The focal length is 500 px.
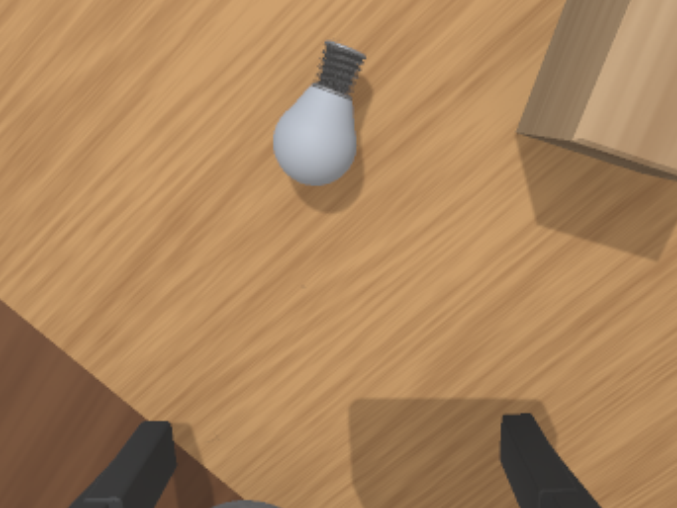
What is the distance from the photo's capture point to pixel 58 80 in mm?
147

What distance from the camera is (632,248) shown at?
15.7 centimetres

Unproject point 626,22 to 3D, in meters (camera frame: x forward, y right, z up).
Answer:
(0.101, 0.060, 0.048)

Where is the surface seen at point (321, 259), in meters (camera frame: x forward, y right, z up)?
(0.160, -0.005, -0.002)

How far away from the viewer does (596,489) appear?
0.183m

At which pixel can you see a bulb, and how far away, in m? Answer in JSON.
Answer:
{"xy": [321, 121], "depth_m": 0.128}

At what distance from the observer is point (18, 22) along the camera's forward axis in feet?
0.470

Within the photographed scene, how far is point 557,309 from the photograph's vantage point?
0.163 meters

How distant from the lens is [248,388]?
17.4 centimetres

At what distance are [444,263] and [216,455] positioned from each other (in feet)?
0.352

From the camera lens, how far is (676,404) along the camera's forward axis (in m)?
0.172

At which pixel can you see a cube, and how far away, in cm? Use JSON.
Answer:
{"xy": [672, 66], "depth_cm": 10.3}

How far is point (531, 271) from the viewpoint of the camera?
16.0 cm
